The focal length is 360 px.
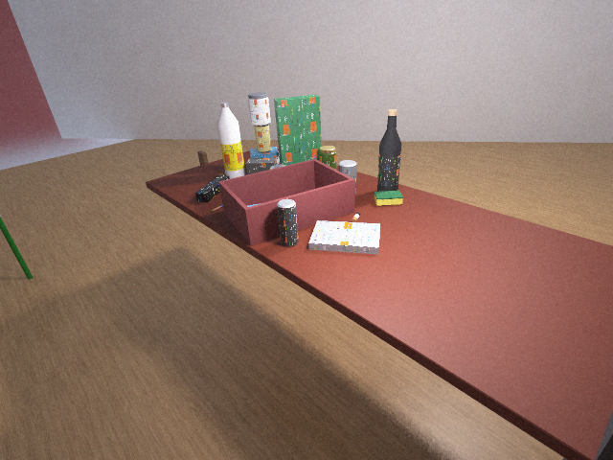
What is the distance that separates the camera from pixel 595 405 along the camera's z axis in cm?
58.7

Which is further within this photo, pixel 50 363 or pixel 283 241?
pixel 50 363

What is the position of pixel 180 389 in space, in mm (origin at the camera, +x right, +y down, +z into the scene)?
(-527, 667, 1501)

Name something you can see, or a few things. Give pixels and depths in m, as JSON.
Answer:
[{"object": "box", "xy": [298, 128], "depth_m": 1.524}, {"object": "bottle", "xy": [230, 143], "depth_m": 1.476}, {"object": "sponge", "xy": [388, 197], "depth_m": 1.246}, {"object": "jar", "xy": [259, 108], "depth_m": 1.520}]

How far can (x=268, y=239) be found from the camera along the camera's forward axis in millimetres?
1098

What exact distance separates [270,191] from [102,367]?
1.144 meters

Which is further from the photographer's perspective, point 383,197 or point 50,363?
point 50,363

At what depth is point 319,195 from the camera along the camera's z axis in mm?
1123

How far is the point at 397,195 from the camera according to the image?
1254 mm

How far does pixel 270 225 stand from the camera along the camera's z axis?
1.081 metres

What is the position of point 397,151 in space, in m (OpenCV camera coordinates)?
(0.318, -0.271, 1.246)

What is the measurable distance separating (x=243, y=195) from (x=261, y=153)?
1.348 feet

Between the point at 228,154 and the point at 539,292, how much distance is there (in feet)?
3.896

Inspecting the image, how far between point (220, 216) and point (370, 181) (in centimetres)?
61.1

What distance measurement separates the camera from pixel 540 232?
105.4 cm

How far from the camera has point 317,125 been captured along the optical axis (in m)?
1.539

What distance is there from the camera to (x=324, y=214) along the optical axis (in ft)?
3.820

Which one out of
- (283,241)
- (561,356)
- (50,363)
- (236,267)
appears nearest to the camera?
(561,356)
